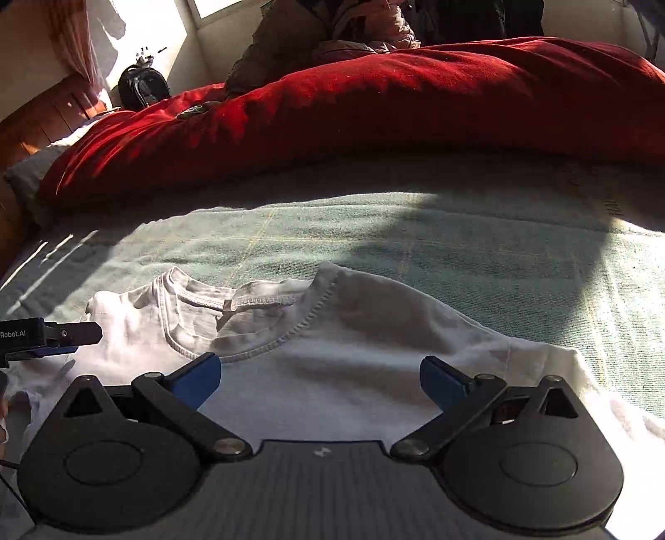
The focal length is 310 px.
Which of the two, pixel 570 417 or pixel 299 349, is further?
pixel 299 349

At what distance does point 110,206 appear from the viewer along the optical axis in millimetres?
595

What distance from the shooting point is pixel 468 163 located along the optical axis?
0.31 metres

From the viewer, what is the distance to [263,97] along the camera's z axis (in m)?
0.40

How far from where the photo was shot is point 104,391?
0.07m

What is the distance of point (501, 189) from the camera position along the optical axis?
0.27m

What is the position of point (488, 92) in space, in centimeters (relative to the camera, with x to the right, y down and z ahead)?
(19.2, -22.4, 26.9)

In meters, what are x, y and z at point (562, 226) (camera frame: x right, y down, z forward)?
(0.222, -0.055, 0.220)

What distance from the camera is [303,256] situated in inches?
10.64

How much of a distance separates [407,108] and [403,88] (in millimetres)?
26

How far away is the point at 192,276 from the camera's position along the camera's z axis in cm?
30.1

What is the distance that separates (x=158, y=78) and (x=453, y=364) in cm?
201.7

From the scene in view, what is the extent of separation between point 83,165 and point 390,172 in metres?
0.83

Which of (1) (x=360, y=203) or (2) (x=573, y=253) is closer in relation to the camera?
(2) (x=573, y=253)

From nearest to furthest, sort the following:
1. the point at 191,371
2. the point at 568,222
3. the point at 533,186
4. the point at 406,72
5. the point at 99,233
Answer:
1. the point at 191,371
2. the point at 568,222
3. the point at 533,186
4. the point at 406,72
5. the point at 99,233

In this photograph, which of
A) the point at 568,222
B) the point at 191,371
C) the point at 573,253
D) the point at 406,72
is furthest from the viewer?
the point at 406,72

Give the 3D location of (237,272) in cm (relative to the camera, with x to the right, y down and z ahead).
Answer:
(-8.0, -1.2, 28.3)

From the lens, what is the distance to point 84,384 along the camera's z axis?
0.229 feet

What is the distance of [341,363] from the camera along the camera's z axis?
186mm

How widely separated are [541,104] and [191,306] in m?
0.45

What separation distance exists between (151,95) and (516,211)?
187.1 cm

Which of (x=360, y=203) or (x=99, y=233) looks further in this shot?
(x=99, y=233)

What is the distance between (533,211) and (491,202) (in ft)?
0.14
